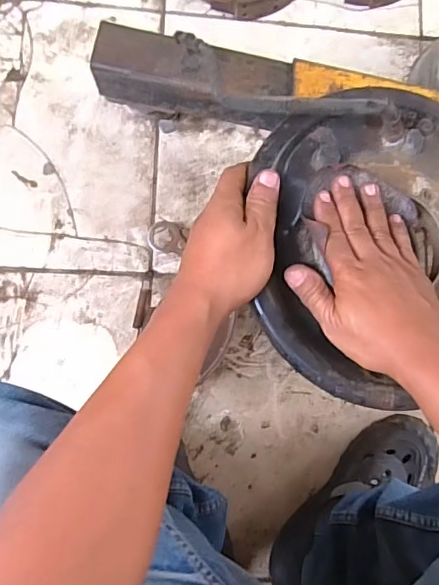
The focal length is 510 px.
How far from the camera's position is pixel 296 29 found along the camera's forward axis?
790 millimetres

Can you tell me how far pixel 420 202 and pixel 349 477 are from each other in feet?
1.20

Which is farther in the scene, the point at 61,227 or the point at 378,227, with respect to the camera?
the point at 61,227

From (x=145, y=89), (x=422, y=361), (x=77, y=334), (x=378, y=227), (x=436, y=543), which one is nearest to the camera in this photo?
(x=422, y=361)

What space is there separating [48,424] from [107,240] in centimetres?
44.1

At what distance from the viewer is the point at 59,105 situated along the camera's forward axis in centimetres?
76.4

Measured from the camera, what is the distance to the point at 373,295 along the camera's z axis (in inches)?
14.09

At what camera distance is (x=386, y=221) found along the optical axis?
1.357ft

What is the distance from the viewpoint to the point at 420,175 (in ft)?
1.43

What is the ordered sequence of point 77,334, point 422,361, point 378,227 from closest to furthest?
1. point 422,361
2. point 378,227
3. point 77,334

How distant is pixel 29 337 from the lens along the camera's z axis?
2.331 ft

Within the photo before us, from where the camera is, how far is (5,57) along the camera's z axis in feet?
2.55

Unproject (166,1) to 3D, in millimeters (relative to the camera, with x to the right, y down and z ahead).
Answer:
(-76, -433, 795)

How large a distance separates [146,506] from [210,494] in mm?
318

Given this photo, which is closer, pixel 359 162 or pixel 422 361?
pixel 422 361

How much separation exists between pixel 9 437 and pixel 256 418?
440mm

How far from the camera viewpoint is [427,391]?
12.75 inches

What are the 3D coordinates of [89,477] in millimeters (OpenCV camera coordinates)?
(-65, 94, 263)

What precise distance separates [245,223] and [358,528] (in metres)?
0.35

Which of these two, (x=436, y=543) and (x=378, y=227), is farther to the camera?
(x=436, y=543)

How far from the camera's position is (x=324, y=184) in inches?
16.49

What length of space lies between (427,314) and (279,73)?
14.82 inches

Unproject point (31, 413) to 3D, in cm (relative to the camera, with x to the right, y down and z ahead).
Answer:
(-11.1, 7.3, 31.8)
